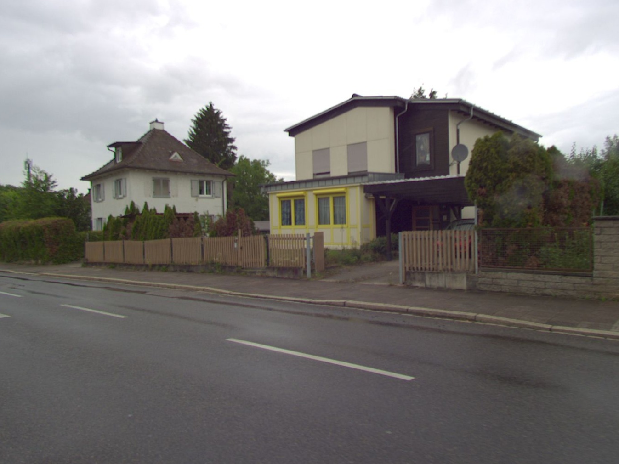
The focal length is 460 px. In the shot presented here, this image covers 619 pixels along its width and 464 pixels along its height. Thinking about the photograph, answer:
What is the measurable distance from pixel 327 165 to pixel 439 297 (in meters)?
16.3

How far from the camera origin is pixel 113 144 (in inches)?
1382

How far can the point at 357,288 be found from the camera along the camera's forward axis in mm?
11006

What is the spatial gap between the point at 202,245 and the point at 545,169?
1171 centimetres

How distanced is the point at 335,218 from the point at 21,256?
21.4 metres

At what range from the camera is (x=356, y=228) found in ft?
68.3

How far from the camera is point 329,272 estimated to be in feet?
47.6

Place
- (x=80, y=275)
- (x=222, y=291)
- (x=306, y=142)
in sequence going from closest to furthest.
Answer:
(x=222, y=291), (x=80, y=275), (x=306, y=142)

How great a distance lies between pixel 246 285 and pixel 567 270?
25.8 ft

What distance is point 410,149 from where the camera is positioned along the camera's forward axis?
22779mm

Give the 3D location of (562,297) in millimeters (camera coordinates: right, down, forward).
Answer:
(4719, 1193, 8527)

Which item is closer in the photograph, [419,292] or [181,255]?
[419,292]

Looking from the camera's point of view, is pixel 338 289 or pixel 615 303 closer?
pixel 615 303

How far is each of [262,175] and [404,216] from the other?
2825 cm

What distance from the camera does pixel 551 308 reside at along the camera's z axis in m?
7.93

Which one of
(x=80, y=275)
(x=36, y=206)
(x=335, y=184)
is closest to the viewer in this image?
(x=80, y=275)

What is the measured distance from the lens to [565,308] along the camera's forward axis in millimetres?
7837

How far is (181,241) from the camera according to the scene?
17461mm

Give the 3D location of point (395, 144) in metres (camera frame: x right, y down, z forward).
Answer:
(4.27, -4.25, 22.67)

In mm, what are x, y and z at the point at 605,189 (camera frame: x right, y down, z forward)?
(9016, -1267, 13836)

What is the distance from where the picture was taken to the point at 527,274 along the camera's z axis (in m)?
8.96

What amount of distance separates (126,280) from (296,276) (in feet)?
21.5

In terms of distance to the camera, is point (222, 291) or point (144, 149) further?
point (144, 149)
